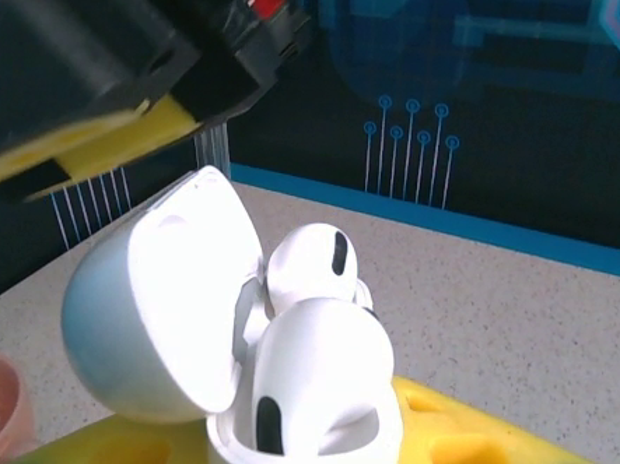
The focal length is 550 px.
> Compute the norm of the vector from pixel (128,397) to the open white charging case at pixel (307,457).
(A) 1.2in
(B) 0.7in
B
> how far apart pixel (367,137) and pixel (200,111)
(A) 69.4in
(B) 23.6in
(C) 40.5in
B
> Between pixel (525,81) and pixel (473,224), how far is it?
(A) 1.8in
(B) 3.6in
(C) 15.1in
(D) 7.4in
D
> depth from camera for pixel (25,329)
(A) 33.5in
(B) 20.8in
B
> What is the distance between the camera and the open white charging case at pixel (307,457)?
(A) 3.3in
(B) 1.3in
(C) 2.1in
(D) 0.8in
C
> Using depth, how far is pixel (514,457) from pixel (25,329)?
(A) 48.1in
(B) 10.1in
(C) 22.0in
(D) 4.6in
C
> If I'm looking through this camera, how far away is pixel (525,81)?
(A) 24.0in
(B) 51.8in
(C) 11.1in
A
